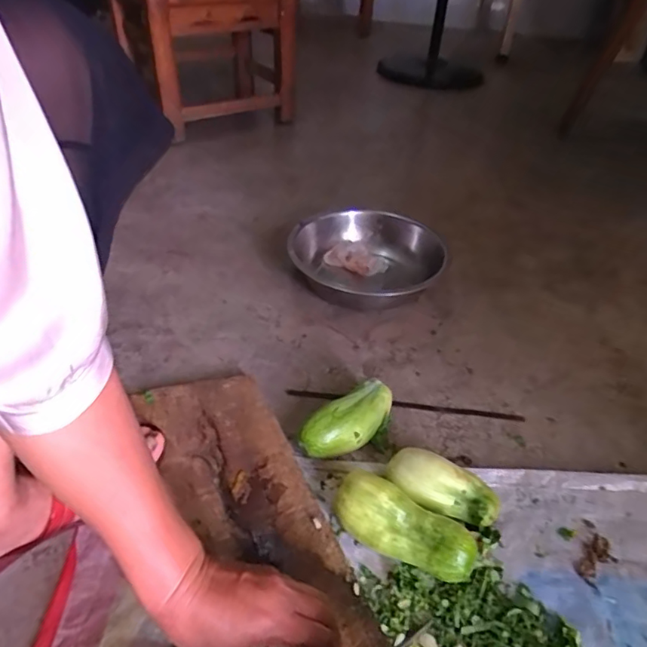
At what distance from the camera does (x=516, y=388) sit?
702 mm

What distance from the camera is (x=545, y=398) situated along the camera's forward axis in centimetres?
69.2

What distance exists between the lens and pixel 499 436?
64.6 centimetres

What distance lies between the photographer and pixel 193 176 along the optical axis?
1167 mm

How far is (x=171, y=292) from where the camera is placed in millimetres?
834

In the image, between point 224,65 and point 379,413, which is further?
point 224,65

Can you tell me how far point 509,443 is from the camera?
2.098 feet

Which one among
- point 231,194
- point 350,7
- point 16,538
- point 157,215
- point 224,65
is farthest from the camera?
point 350,7

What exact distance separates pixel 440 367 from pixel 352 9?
2313mm

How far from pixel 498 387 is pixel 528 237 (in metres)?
0.475

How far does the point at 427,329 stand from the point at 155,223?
52.2cm

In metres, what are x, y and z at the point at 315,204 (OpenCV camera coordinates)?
(-0.016, -0.246, 1.084)

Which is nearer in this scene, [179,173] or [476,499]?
[476,499]

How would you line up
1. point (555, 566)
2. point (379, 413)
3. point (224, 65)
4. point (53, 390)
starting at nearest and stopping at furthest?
point (53, 390) < point (555, 566) < point (379, 413) < point (224, 65)

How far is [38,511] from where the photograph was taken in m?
0.476

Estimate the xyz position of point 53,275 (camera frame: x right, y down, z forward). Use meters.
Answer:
(-0.152, -0.027, 0.301)

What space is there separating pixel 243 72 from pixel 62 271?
1.378 meters

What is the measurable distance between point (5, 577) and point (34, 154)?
0.409 meters

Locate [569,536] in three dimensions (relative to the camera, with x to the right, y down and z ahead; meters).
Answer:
(0.258, 0.223, 0.554)

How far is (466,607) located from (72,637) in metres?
0.341

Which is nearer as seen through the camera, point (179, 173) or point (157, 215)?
point (157, 215)

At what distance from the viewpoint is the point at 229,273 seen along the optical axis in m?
0.871

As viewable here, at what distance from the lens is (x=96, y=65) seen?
377 mm
